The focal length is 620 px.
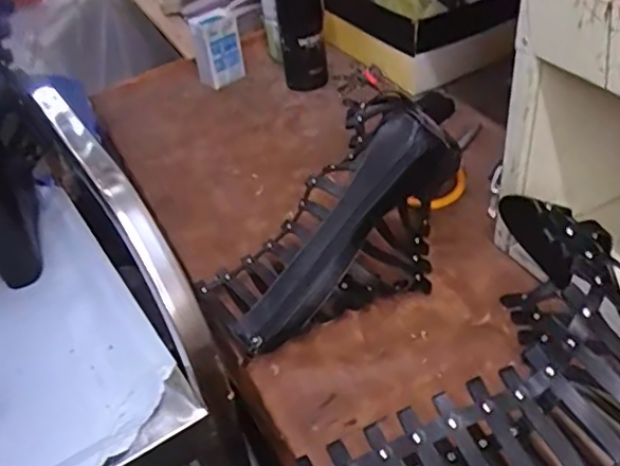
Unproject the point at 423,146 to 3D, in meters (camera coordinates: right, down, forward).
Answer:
(0.103, -0.078, 0.561)

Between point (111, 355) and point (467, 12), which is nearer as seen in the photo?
point (111, 355)

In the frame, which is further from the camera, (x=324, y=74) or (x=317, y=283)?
(x=324, y=74)

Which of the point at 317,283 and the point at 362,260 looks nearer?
the point at 317,283

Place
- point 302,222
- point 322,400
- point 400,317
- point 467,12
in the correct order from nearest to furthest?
1. point 322,400
2. point 400,317
3. point 302,222
4. point 467,12

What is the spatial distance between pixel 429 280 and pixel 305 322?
0.450ft

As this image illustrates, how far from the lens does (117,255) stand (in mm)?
913

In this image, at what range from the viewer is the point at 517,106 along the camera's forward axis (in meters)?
0.539

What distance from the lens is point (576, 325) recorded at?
44.0 cm

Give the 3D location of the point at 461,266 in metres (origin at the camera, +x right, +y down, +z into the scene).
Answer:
(0.158, 0.035, 0.647)

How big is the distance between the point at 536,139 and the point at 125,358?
0.422 m

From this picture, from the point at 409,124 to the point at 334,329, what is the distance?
0.206 m

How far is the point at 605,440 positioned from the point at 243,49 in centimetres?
79.9

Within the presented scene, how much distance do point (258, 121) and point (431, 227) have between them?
311mm

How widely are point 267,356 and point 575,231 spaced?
0.938 ft

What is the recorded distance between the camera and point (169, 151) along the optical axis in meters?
0.915

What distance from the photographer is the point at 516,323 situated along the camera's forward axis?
57.7cm

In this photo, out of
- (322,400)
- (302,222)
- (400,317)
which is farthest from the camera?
(302,222)

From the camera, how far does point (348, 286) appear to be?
623 mm

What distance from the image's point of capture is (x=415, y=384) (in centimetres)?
54.6

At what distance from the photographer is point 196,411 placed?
50.3cm

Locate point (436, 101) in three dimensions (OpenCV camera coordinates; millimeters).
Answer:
(177, -185, 872)

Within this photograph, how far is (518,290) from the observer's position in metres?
0.600
